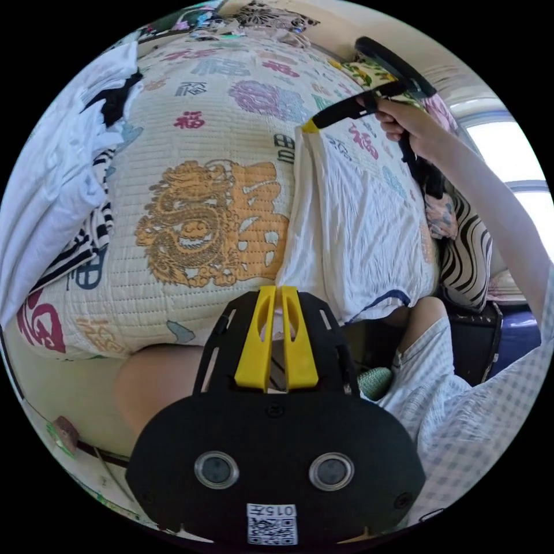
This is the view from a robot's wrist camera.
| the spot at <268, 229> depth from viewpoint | 23.7 centimetres |
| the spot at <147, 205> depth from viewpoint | 16.4 centimetres |
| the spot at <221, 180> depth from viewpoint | 20.7 centimetres |
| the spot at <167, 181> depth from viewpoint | 17.5 centimetres |
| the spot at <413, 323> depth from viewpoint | 52.7 centimetres |
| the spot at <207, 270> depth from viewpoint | 19.3 centimetres |
